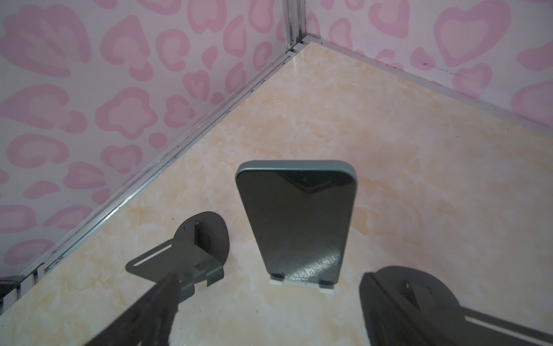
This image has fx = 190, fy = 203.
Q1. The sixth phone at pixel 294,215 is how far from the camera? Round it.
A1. The camera is 5 in from the sixth phone at pixel 294,215.

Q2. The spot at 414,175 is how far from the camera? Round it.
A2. The camera is 9 in from the spot at 414,175.

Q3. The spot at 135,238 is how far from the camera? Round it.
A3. The camera is 11 in from the spot at 135,238.

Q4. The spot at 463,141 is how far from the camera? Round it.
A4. The camera is 10 in from the spot at 463,141.

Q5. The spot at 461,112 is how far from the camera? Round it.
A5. The camera is 10 in from the spot at 461,112.

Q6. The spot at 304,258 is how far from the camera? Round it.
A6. The camera is 7 in from the spot at 304,258.

